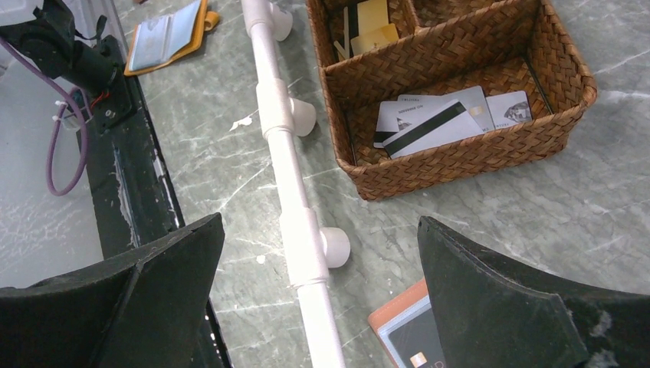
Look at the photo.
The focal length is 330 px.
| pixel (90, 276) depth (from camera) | 79 mm. |
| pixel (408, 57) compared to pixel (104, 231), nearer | Pixel (408, 57). |
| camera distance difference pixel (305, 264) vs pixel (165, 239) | 164 mm. |
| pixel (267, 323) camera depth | 330 mm. |
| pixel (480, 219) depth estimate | 295 mm. |
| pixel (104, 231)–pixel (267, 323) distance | 274 mm. |
